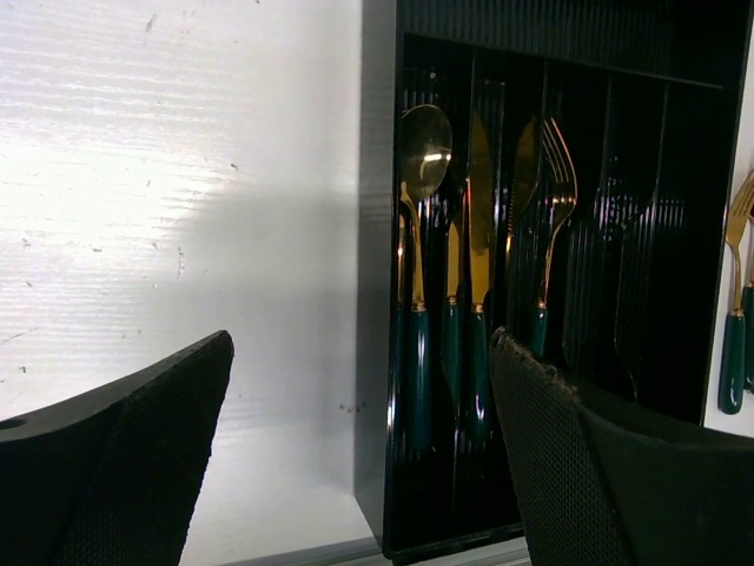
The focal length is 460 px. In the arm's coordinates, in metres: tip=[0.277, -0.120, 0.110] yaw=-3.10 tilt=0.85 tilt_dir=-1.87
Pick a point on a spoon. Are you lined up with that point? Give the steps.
Spoon: at (425, 124)
Where the gripper would land if it went straight down: (297, 302)
Error right in the image ≈ 0.055 m
Error up in the image ≈ 0.087 m
Image right, in the arm's axes = (cos(yaw), sin(yaw)) = (cos(-3.10), sin(-3.10)) = (-0.999, -0.042)
Image up, in the arm's axes = (-sin(yaw), cos(yaw)) = (0.042, -0.999)
Move = error right × image right + error up × image up = 0.055 × (-0.999, -0.042) + 0.087 × (0.042, -0.999) = (-0.051, -0.089) m
New position = tip + move = (0.277, -0.120) + (-0.051, -0.089) = (0.226, -0.209) m
Length of the move = √((-0.051)² + (-0.089)²) = 0.103 m
Lined up (within 0.02 m)? 0.103 ≥ 0.02, so no
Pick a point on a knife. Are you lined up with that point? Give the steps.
Knife: at (480, 407)
Where the gripper would land if it went straight down: (297, 302)
Error right in the image ≈ 0.103 m
Error up in the image ≈ -0.064 m
Image right, in the arm's axes = (cos(yaw), sin(yaw)) = (cos(-3.10), sin(-3.10)) = (-0.999, -0.042)
Image up, in the arm's axes = (-sin(yaw), cos(yaw)) = (0.042, -0.999)
Move = error right × image right + error up × image up = 0.103 × (-0.999, -0.042) + (-0.064) × (0.042, -0.999) = (-0.106, 0.060) m
New position = tip + move = (0.277, -0.120) + (-0.106, 0.060) = (0.171, -0.060) m
Length of the move = √((-0.106)² + 0.060²) = 0.122 m
Lined up (within 0.02 m)? 0.122 ≥ 0.02, so no
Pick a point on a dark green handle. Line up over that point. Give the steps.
Dark green handle: at (732, 372)
Where the gripper would land if it went straight down: (297, 302)
Error right in the image ≈ 0.340 m
Error up in the image ≈ -0.067 m
Image right, in the arm's axes = (cos(yaw), sin(yaw)) = (cos(-3.10), sin(-3.10)) = (-0.999, -0.042)
Image up, in the arm's axes = (-sin(yaw), cos(yaw)) = (0.042, -0.999)
Move = error right × image right + error up × image up = 0.340 × (-0.999, -0.042) + (-0.067) × (0.042, -0.999) = (-0.342, 0.053) m
New position = tip + move = (0.277, -0.120) + (-0.342, 0.053) = (-0.065, -0.067) m
Length of the move = √((-0.342)² + 0.053²) = 0.346 m
Lined up before moving (within 0.02 m)? 0.346 ≥ 0.02, so no
